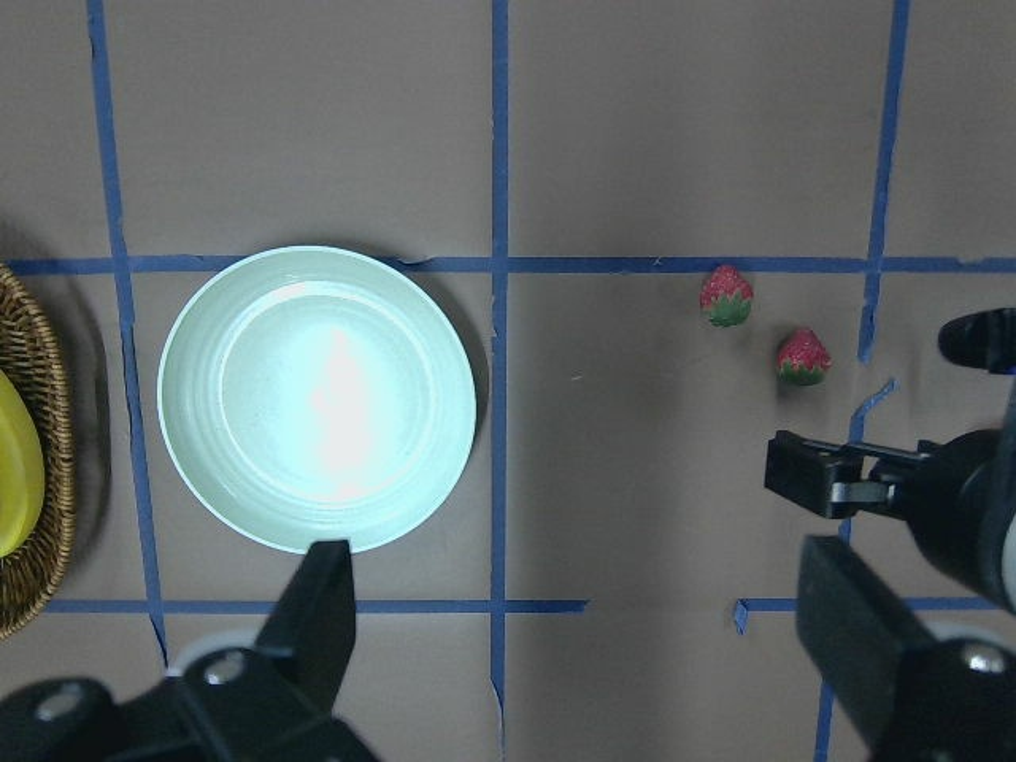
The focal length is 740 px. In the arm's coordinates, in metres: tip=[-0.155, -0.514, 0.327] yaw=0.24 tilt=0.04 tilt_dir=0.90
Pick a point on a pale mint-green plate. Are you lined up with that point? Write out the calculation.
Pale mint-green plate: at (319, 392)
Going straight down, the gripper lands at: (533, 348)
Error right in the image ≈ -0.136 m
Error up in the image ≈ -0.024 m
Image right, in the arm's axes = (cos(yaw), sin(yaw)) = (cos(0.24), sin(0.24)) = (0.971, 0.238)
Image up, in the arm's axes = (-sin(yaw), cos(yaw)) = (-0.238, 0.971)
Move = error right × image right + error up × image up = -0.136 × (0.971, 0.238) + (-0.024) × (-0.238, 0.971) = (-0.126, -0.056) m
New position = tip + move = (-0.155, -0.514) + (-0.126, -0.056) = (-0.281, -0.570) m
Length of the move = √((-0.126)² + (-0.056)²) = 0.138 m
Lined up (within 0.02 m)? 0.138 ≥ 0.02, so no
